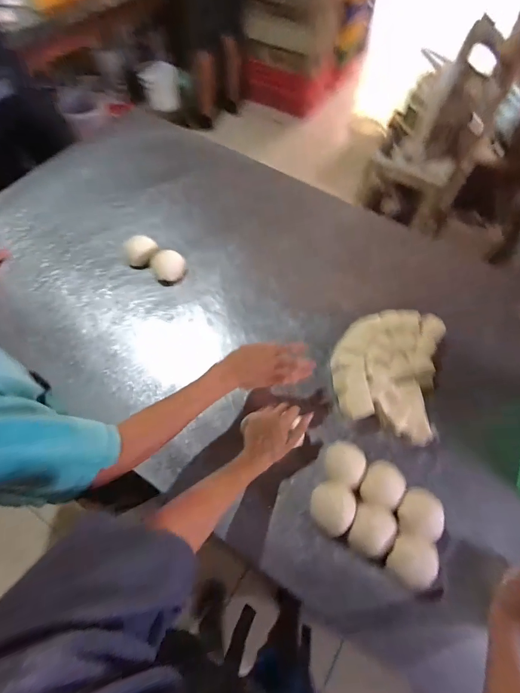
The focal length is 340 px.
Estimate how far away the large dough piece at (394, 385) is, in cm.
74.6
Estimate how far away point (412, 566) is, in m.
0.561
